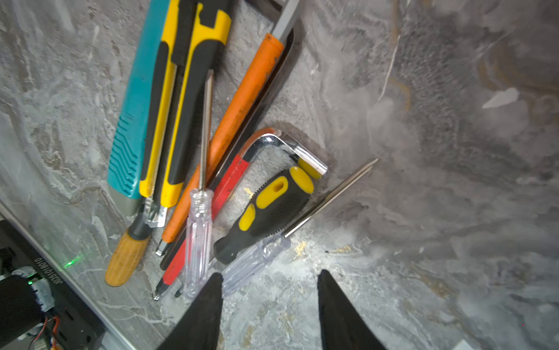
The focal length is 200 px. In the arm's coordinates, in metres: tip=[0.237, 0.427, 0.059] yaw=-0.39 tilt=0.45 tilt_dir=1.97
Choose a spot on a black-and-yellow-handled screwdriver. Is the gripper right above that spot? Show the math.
Black-and-yellow-handled screwdriver: at (272, 206)
Where the gripper would land: (280, 247)
Gap right in the image ≈ -0.001 m
Gap up in the image ≈ 0.030 m
Image right, in the arm's axes = (cos(yaw), sin(yaw)) = (cos(-0.39), sin(-0.39)) = (0.925, -0.380)
Image up, in the arm's axes = (-sin(yaw), cos(yaw)) = (0.380, 0.925)
Move = gap right · image right + gap up · image up = -0.001 · (0.925, -0.380) + 0.030 · (0.380, 0.925) = (0.010, 0.028) m
New position = tip + move = (0.237, 0.427) + (0.010, 0.028) = (0.247, 0.455) m
Distance to move = √(0.010² + 0.028²) = 0.030 m
Lined up (within 0.02 m)? 0.030 ≥ 0.02, so no
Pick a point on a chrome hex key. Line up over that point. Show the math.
Chrome hex key: at (263, 138)
Where the gripper would land: (280, 247)
Gap right in the image ≈ -0.013 m
Gap up in the image ≈ 0.065 m
Image right, in the arm's axes = (cos(yaw), sin(yaw)) = (cos(-0.39), sin(-0.39)) = (0.925, -0.380)
Image up, in the arm's axes = (-sin(yaw), cos(yaw)) = (0.380, 0.925)
Move = gap right · image right + gap up · image up = -0.013 · (0.925, -0.380) + 0.065 · (0.380, 0.925) = (0.013, 0.065) m
New position = tip + move = (0.237, 0.427) + (0.013, 0.065) = (0.250, 0.492) m
Distance to move = √(0.013² + 0.065²) = 0.066 m
Lined up before moving (within 0.02 m)? 0.066 ≥ 0.02, so no
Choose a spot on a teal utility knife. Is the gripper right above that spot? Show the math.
Teal utility knife: at (136, 106)
Where the gripper would land: (280, 247)
Gap right in the image ≈ -0.106 m
Gap up in the image ≈ 0.087 m
Image right, in the arm's axes = (cos(yaw), sin(yaw)) = (cos(-0.39), sin(-0.39)) = (0.925, -0.380)
Image up, in the arm's axes = (-sin(yaw), cos(yaw)) = (0.380, 0.925)
Move = gap right · image right + gap up · image up = -0.106 · (0.925, -0.380) + 0.087 · (0.380, 0.925) = (-0.065, 0.121) m
New position = tip + move = (0.237, 0.427) + (-0.065, 0.121) = (0.172, 0.548) m
Distance to move = √((-0.065)² + 0.121²) = 0.137 m
Lined up (within 0.02 m)? 0.137 ≥ 0.02, so no
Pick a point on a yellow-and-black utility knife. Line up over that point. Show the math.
Yellow-and-black utility knife: at (194, 90)
Where the gripper would land: (280, 247)
Gap right in the image ≈ -0.053 m
Gap up in the image ≈ 0.093 m
Image right, in the arm's axes = (cos(yaw), sin(yaw)) = (cos(-0.39), sin(-0.39)) = (0.925, -0.380)
Image up, in the arm's axes = (-sin(yaw), cos(yaw)) = (0.380, 0.925)
Move = gap right · image right + gap up · image up = -0.053 · (0.925, -0.380) + 0.093 · (0.380, 0.925) = (-0.014, 0.106) m
New position = tip + move = (0.237, 0.427) + (-0.014, 0.106) = (0.223, 0.533) m
Distance to move = √((-0.014)² + 0.106²) = 0.107 m
Lined up before moving (within 0.02 m)? 0.107 ≥ 0.02, so no
